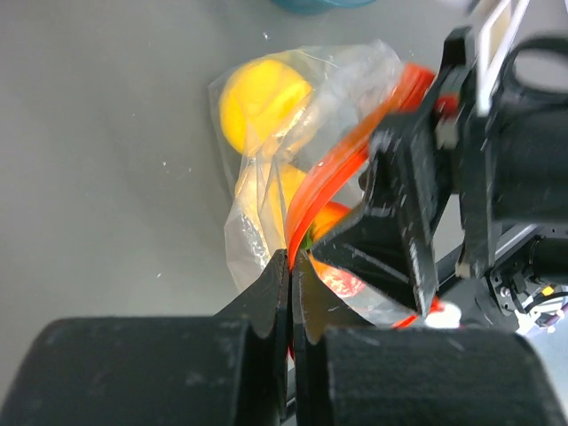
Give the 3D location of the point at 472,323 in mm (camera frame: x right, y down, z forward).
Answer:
(235, 140, 439)

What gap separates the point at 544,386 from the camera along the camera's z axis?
0.032m

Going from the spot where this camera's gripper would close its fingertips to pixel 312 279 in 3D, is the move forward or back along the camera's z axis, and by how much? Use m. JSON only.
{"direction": "back", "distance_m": 0.038}

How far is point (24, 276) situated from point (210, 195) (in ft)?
0.490

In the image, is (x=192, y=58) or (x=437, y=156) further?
(x=192, y=58)

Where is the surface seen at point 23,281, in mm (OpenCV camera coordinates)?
(-193, 50, 249)

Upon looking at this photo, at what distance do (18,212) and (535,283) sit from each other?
58.7 cm

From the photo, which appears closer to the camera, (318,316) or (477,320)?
(318,316)

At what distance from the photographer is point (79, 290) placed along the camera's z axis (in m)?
0.264

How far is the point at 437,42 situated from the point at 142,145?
366 millimetres

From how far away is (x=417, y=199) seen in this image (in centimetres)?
12.9

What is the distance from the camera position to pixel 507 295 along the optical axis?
45.5cm

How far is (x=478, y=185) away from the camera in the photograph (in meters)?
0.136

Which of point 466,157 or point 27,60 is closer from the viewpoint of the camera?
point 466,157

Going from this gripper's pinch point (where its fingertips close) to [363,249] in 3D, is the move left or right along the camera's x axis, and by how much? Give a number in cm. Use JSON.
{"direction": "right", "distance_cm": 3.9}

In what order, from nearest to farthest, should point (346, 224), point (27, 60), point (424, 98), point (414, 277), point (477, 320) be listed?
1. point (424, 98)
2. point (414, 277)
3. point (346, 224)
4. point (27, 60)
5. point (477, 320)

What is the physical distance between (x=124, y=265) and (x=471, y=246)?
0.248 m

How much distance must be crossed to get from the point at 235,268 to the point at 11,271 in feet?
0.543

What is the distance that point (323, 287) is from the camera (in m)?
0.103

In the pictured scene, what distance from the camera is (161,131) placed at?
0.950 feet

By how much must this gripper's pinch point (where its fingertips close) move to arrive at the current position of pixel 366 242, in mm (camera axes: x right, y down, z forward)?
(40, -4, 31)

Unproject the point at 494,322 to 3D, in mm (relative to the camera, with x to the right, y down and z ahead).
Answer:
(272, 144, 452)

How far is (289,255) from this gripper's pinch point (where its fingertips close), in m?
0.015

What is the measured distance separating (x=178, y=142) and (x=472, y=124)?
236mm

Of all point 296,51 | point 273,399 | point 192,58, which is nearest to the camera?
point 273,399

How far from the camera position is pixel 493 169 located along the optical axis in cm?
13.7

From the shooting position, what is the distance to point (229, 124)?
0.283 metres
